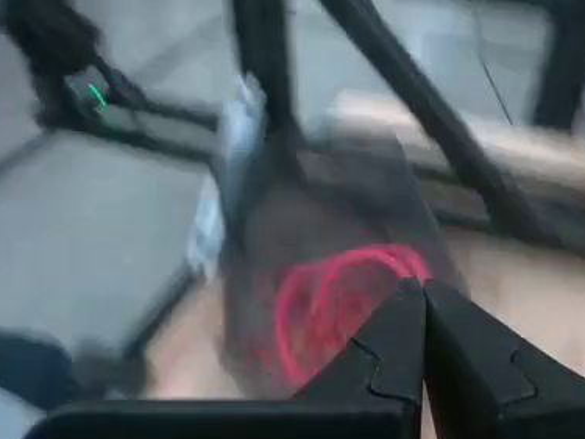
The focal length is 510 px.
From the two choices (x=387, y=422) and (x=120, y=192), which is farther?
(x=120, y=192)

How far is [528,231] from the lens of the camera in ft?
1.266

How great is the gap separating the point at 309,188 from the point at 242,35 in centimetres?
13.1

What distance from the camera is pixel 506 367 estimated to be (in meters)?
0.063

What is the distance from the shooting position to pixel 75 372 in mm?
344

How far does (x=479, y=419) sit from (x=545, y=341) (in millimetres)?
312

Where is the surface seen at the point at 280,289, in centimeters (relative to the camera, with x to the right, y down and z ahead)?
(-0.8, 5.2, 38.5)

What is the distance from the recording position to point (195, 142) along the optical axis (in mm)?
513

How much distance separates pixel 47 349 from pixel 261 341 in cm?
14.2

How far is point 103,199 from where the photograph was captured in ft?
5.093

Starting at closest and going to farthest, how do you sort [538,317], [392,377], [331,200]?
[392,377]
[538,317]
[331,200]

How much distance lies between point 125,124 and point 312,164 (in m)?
0.235

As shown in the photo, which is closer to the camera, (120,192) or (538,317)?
(538,317)

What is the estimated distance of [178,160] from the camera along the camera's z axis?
1.654ft

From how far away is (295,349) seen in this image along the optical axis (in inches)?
13.61

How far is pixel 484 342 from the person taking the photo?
0.071 meters

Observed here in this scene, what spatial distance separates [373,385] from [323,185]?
36.6 cm

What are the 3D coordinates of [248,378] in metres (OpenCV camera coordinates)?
(-0.027, 0.102, 0.335)

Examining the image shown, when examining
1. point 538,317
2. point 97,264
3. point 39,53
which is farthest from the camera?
point 97,264

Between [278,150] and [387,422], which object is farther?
[278,150]

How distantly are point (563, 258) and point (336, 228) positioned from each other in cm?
18.8

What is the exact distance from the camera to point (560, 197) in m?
0.404

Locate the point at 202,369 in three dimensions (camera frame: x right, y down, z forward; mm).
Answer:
(-57, 97, 343)
